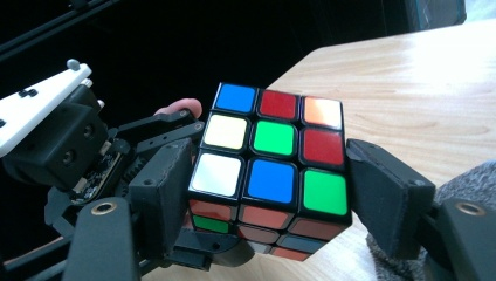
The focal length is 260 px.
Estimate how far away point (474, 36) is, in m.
0.357
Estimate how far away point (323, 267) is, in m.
0.208
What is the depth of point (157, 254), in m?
0.072
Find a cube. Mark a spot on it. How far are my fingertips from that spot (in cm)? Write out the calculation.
Where the fingertips would meet: pixel (267, 155), depth ≈ 11.2 cm
Cube: pixel (271, 152), depth ≈ 9.1 cm
Forward = object depth - fingertip depth = 9.1 - 11.2 = -2.1 cm
Right of the fingertips ≈ 0.0 cm
Down from the fingertips ≈ -0.2 cm
Straight-line distance = √(forward² + right² + down²) = √((-2.1)² + 0.0² + (-0.2)²) = 2.1 cm
